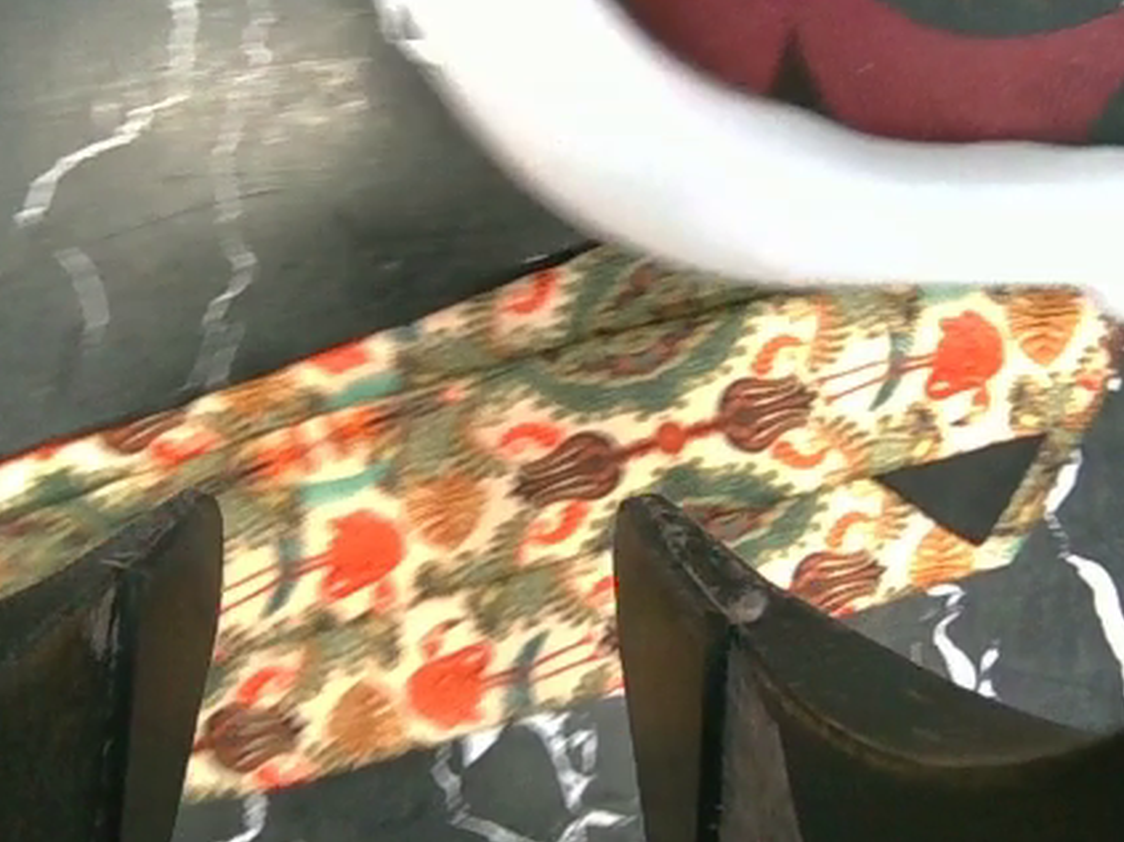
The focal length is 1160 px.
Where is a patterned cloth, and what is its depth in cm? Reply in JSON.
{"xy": [418, 463], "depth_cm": 19.7}
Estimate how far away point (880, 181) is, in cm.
9.1
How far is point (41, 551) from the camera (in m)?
0.196
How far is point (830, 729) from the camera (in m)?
0.071
